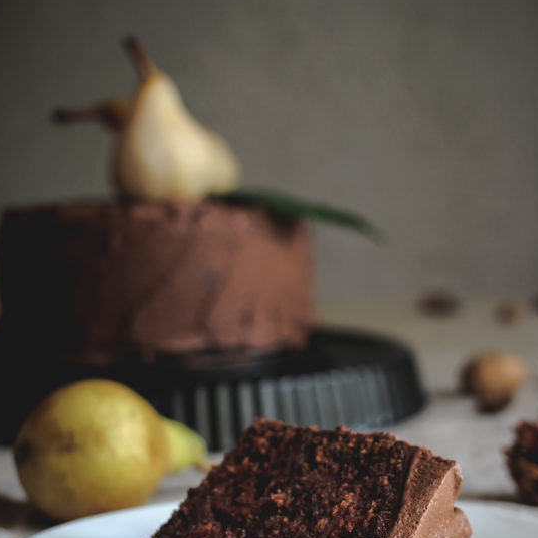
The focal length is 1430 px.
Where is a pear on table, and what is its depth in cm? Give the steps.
Pixel: (99, 450)
Edges: (15, 459), (203, 438)
Size in the image = √((203 − 15)² + (459 − 438)²) = 189 px
True size ≈ 6.9 cm
Distance from the camera = focal length × true size / size in the image = 1430 × 6.9 / 189 = 52.2 cm
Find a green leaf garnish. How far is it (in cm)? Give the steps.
Pixel: (299, 208)
Edges: (213, 197), (380, 233)
Size in the image = √((380 − 213)² + (233 − 197)²) = 171 px
True size ≈ 8.1 cm
Distance from the camera = focal length × true size / size in the image = 1430 × 8.1 / 171 = 67.7 cm
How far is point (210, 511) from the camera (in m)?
0.439
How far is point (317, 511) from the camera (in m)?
0.426
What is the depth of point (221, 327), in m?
0.660
